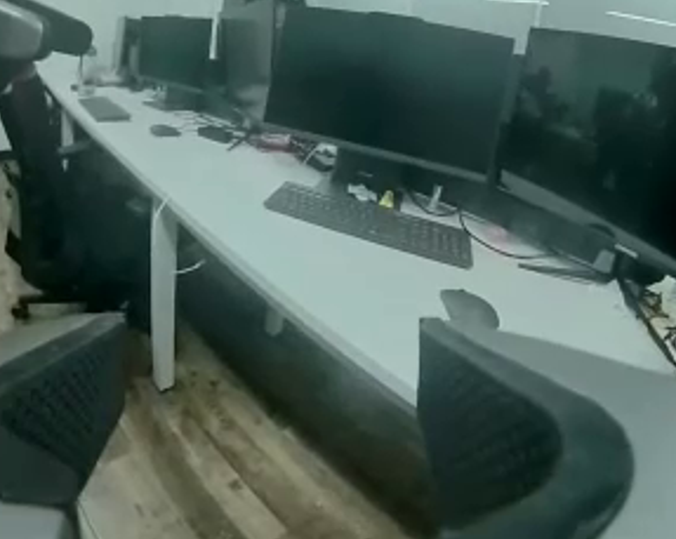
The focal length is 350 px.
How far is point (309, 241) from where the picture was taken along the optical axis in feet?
2.130

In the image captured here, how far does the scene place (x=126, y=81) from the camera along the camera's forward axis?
1739mm

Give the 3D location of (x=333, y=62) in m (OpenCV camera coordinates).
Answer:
(0.003, -0.469, 0.725)

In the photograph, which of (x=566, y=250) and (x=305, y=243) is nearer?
(x=305, y=243)

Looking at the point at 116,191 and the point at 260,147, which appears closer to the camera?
the point at 116,191

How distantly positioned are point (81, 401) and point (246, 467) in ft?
3.704

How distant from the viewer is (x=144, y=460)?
3.084 feet

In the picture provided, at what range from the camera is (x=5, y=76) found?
0.149 meters

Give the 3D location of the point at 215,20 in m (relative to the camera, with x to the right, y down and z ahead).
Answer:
(-0.475, -0.981, 1.117)

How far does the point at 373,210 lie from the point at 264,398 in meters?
0.806

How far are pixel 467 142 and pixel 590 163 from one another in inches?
9.98

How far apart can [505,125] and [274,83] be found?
1.802 ft

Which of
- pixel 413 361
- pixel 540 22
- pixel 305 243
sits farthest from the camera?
pixel 540 22

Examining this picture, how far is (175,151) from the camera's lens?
903mm

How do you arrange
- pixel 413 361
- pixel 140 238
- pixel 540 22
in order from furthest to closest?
pixel 540 22, pixel 140 238, pixel 413 361

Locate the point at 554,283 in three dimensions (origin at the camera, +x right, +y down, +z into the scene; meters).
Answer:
(0.422, 0.047, 0.690)

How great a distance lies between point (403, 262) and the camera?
2.151 feet

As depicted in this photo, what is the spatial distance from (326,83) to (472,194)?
0.457m

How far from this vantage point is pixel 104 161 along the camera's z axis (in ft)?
3.141

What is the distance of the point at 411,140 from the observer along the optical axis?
0.762m

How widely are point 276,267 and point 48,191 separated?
65.0 centimetres

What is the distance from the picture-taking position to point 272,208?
2.338 feet

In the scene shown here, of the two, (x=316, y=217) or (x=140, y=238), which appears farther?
(x=140, y=238)
